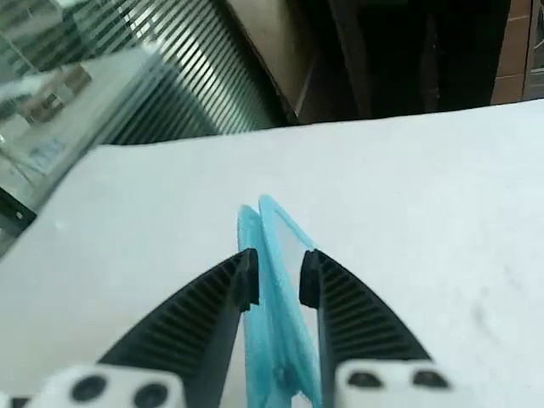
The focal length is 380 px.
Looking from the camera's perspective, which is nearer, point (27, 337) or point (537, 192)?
point (537, 192)

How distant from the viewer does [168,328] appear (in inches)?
3.68

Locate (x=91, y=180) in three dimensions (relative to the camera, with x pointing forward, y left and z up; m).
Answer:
(0.655, 0.297, 0.029)

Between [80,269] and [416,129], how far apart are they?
47.0 centimetres

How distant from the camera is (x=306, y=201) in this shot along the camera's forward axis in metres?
0.450

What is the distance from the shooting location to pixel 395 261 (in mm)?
365

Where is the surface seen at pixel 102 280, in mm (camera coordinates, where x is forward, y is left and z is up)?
(498, 211, -107)

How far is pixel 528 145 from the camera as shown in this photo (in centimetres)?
38.5

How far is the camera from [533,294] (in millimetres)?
307

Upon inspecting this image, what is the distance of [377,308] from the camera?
0.335 ft

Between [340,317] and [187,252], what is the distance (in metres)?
0.392

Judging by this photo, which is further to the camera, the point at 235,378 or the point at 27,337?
the point at 27,337

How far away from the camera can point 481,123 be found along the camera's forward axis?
422mm

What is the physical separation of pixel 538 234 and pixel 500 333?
9.7 cm

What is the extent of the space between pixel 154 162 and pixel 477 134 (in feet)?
1.480

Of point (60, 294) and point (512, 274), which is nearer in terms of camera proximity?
point (512, 274)

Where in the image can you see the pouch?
[274,232]

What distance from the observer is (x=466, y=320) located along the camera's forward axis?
0.314 m
